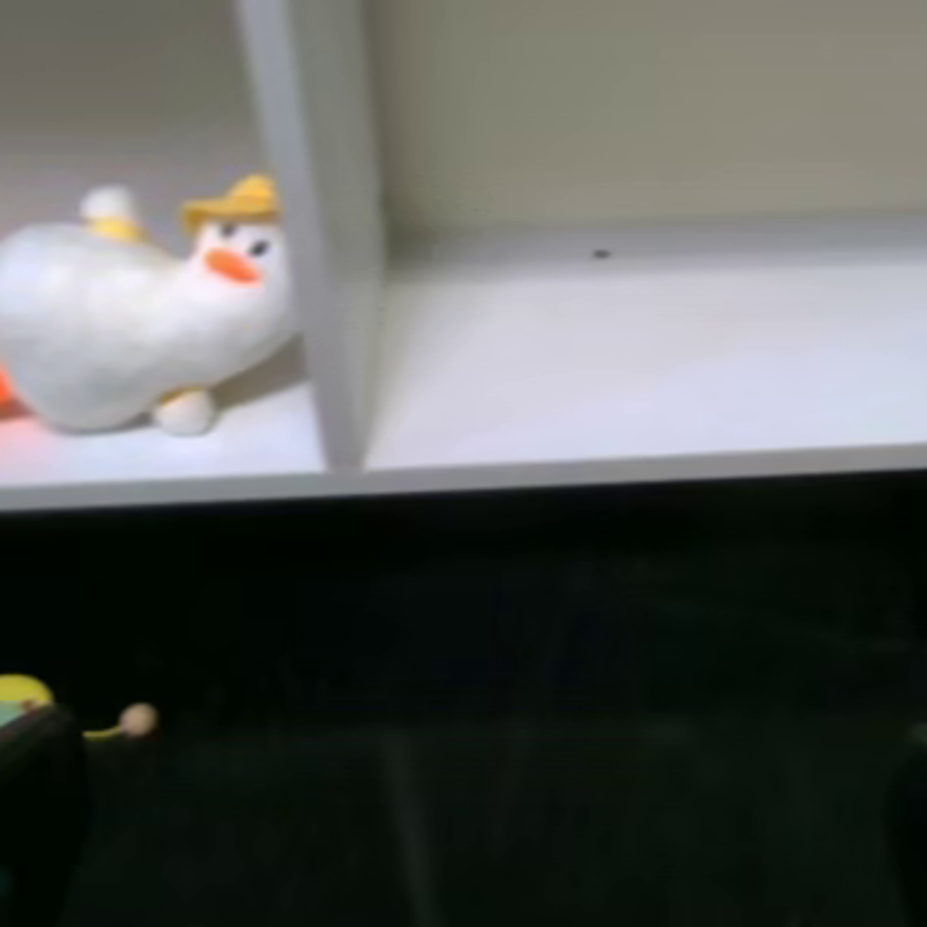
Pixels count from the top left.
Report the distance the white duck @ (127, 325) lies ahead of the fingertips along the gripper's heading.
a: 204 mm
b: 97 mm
a
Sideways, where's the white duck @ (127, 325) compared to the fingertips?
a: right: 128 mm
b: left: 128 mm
b
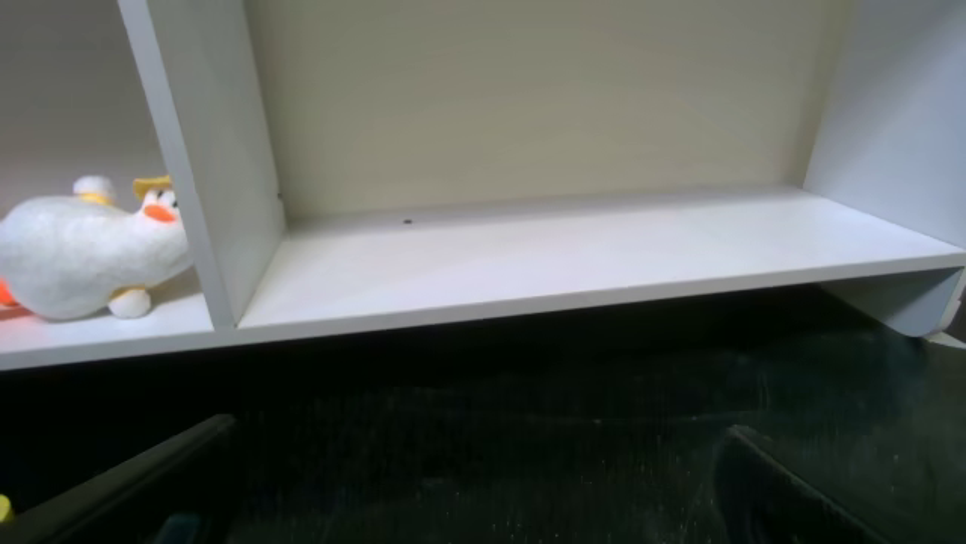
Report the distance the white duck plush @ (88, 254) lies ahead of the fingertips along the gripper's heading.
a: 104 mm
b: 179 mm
b
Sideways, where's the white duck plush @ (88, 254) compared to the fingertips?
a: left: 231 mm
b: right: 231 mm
a
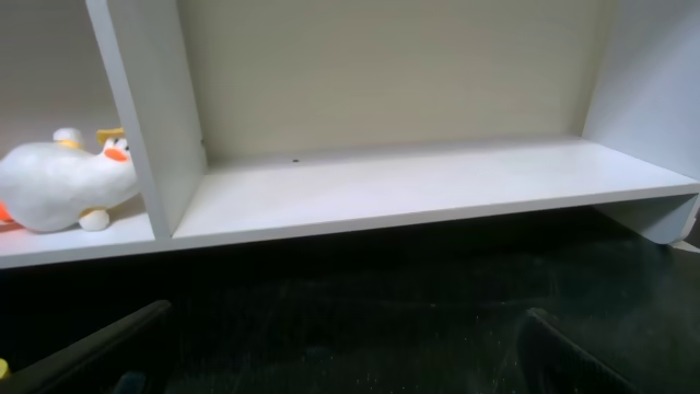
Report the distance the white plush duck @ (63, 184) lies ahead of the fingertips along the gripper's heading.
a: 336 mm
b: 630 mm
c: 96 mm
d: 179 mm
d
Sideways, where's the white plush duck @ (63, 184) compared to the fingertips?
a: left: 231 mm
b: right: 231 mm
a
